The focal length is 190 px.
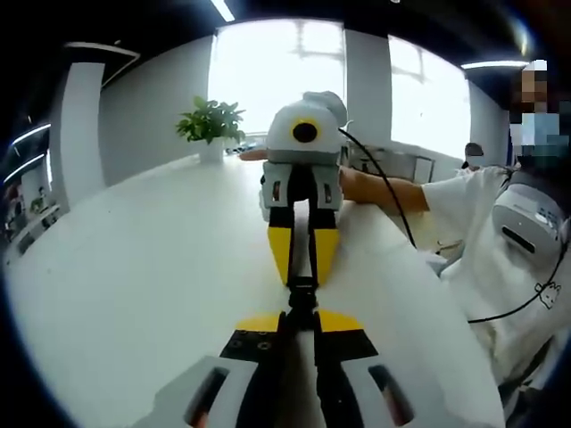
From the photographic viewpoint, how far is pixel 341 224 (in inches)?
10.38

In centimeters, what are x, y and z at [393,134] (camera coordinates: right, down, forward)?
(134.1, -120.3, 205.3)

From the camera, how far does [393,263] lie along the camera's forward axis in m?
0.182

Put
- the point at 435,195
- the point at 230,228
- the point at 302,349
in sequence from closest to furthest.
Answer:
1. the point at 302,349
2. the point at 230,228
3. the point at 435,195

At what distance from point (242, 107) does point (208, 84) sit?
1.902ft

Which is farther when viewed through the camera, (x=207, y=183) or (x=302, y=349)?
(x=207, y=183)

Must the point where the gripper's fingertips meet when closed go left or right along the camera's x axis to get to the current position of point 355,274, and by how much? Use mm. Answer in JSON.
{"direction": "right", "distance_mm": 63}

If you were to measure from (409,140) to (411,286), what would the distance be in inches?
106.64

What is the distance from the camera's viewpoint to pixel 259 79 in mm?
1811

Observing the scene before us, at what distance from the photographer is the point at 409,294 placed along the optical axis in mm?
140

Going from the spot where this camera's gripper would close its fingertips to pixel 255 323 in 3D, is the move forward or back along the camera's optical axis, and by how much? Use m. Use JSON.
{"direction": "back", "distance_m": 0.033}

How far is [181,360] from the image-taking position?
0.086m

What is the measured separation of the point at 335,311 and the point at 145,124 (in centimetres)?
300.4

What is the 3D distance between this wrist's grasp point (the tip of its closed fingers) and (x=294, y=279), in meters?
0.039

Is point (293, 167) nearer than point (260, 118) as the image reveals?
Yes

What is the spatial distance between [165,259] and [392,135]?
105.45 inches

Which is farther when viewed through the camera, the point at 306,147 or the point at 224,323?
the point at 306,147

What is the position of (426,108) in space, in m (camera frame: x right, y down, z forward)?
(1.870, -1.637, 1.785)

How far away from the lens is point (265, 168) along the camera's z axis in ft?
0.654

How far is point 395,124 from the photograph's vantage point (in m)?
1.983

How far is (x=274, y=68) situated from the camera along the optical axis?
1.740 m

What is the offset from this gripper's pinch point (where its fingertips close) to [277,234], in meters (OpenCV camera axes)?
(-0.011, -0.041, 0.044)

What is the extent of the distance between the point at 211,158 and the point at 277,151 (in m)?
0.816

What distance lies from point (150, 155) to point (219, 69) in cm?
149.0

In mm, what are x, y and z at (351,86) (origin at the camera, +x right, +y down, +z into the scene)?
(731, -1711, 1811)

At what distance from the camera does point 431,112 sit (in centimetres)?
179.9

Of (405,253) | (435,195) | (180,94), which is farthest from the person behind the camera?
(180,94)
